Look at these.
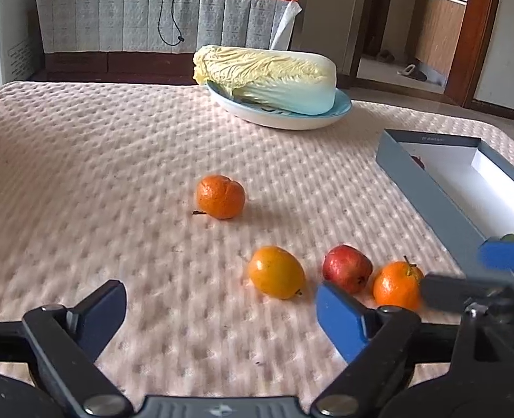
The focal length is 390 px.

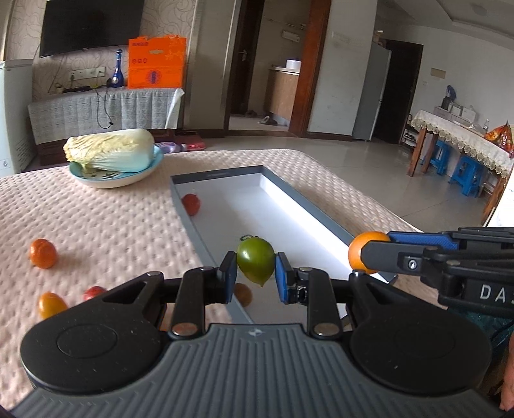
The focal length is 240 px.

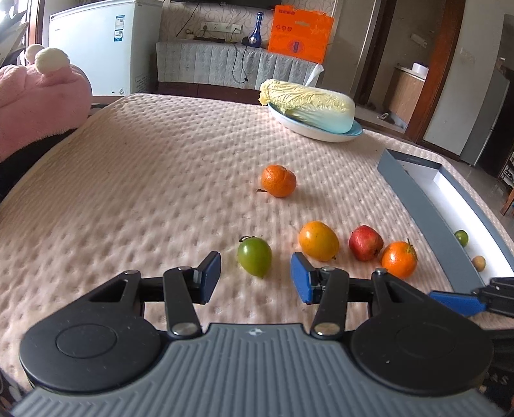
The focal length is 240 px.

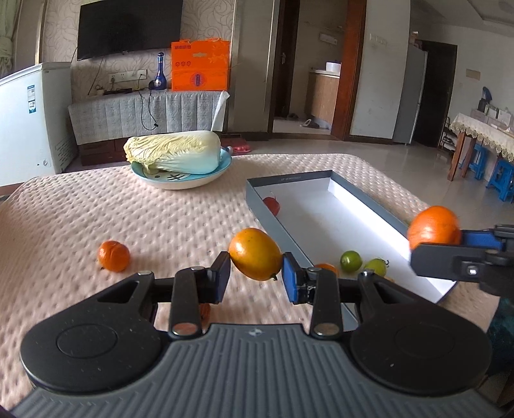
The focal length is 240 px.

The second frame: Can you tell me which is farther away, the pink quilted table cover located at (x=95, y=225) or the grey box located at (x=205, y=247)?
pink quilted table cover
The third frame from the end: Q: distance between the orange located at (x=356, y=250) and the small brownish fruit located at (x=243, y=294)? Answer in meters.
0.119
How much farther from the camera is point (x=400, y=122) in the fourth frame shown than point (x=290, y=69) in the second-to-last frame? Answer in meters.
1.315
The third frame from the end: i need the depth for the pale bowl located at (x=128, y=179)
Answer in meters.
0.376
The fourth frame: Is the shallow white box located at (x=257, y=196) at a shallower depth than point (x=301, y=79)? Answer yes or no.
yes
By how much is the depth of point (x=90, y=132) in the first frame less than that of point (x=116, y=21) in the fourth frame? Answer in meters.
0.861
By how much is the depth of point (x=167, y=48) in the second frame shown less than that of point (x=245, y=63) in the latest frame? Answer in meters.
0.582
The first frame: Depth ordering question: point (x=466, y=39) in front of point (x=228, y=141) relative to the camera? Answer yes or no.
no
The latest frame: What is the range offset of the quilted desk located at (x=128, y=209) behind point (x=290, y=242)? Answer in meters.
0.088
